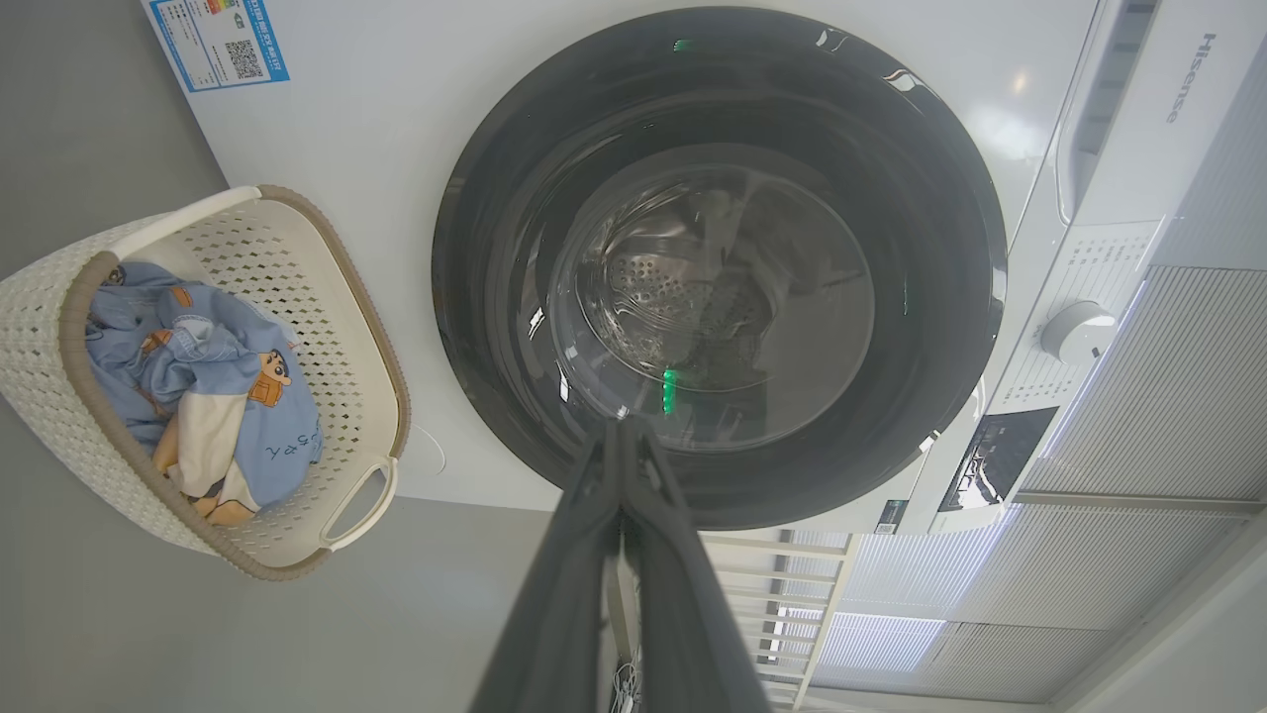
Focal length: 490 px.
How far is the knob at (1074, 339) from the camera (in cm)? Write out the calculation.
Physical size ≈ 5.1 cm
Edge pixels: (1060, 359), (1099, 306)
Size in pixels = √((1099 - 1060)² + (359 - 306)²) = 66 px
Depth = focal length × physical size / size in pixels = 490 × 5.1 / 66 = 37.9 cm
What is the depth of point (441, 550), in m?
0.844
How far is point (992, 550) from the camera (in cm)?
175.4
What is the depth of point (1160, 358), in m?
1.250
